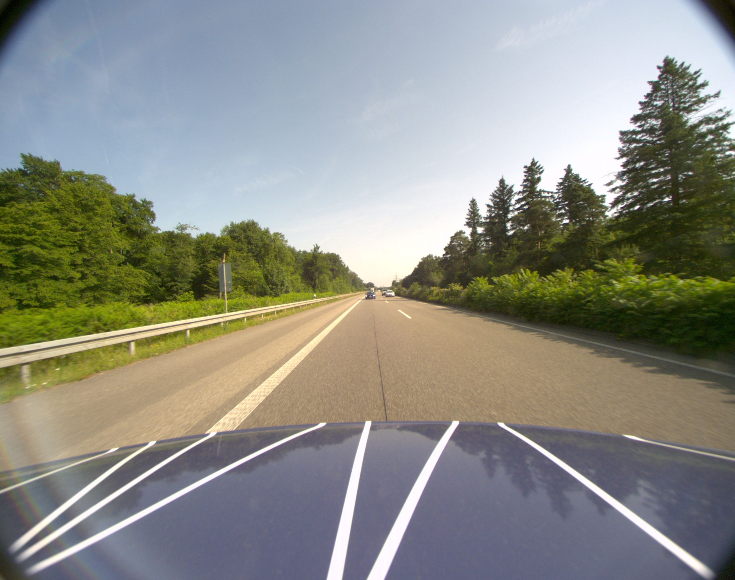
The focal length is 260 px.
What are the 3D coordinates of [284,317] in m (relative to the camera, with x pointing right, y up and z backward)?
(-5.45, -1.56, -16.62)

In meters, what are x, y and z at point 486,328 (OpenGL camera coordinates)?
(4.72, -1.42, -10.40)

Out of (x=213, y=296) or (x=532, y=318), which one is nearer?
(x=532, y=318)

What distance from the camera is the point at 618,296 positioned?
24.0ft

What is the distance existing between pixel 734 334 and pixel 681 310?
1.00 meters

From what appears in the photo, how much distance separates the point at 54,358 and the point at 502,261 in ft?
210

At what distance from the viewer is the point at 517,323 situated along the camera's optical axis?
11436mm

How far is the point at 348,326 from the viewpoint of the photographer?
1217 cm

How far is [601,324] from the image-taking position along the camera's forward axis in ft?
24.3

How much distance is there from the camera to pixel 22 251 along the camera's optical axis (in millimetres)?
19937

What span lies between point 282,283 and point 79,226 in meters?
25.8

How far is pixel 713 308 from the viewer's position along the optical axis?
17.0 ft

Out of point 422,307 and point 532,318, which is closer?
point 532,318

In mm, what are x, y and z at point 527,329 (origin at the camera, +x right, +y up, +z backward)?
(6022, -1400, -9813)

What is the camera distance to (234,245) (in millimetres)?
57527

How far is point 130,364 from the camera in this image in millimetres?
6066

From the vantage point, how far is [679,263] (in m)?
27.3

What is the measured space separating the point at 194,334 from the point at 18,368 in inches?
193

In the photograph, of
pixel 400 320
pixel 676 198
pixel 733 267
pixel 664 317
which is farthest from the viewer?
pixel 676 198

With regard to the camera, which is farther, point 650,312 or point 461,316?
point 461,316

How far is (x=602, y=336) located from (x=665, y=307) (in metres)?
1.75

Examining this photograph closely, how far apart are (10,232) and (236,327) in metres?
21.5

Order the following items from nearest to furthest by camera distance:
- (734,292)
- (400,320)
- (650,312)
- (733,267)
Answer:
(734,292)
(650,312)
(400,320)
(733,267)
